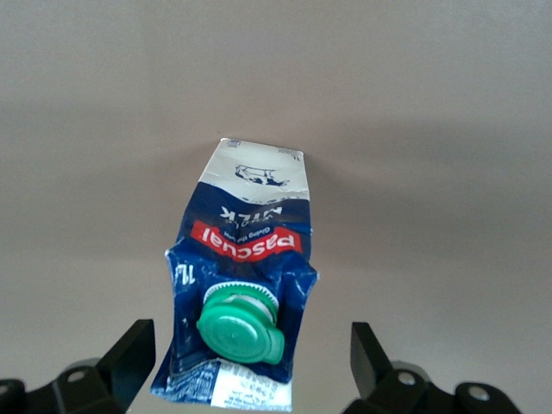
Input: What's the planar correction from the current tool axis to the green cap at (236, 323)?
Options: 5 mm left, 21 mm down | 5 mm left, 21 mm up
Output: 5 mm left, 21 mm up
